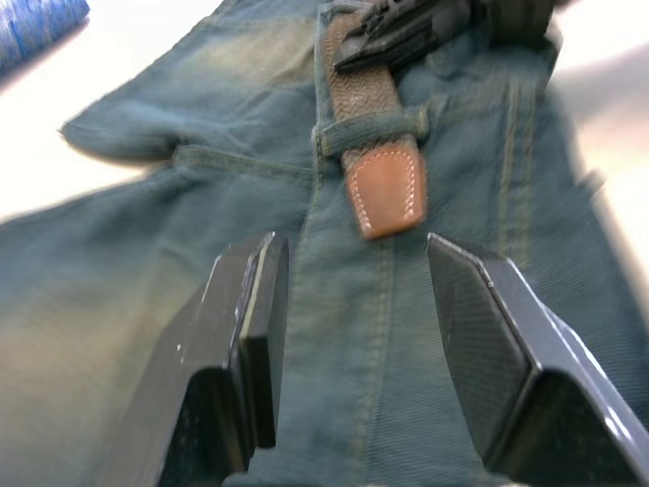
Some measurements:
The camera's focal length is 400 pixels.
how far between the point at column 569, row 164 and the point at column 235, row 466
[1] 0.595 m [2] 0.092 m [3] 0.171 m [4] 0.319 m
3
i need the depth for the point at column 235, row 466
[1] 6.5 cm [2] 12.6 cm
1
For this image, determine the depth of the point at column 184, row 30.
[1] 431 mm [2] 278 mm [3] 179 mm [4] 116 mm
1
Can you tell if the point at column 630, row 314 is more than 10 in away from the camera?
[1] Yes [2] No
2
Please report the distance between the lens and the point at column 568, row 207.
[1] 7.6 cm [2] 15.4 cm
2
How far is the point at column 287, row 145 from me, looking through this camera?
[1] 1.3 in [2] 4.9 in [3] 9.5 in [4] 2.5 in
3
